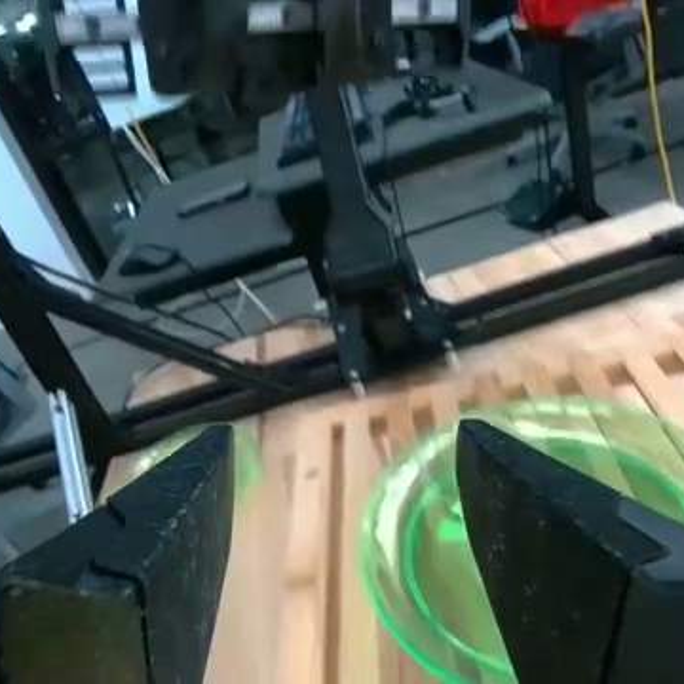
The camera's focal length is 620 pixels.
How far is the green plate at (445, 580) from where the picture was taken? (Unit: m)
~0.27 meters.
Tell me the sideways distance I'd have to cover to line up with the green plate at (445, 580). (Unit: m)
Right 0.06 meters.
In the gripper's own frame, where vertically is the green plate at (445, 580) compared with the gripper's line of pointing? (Unit: m)
Down 0.13 meters.
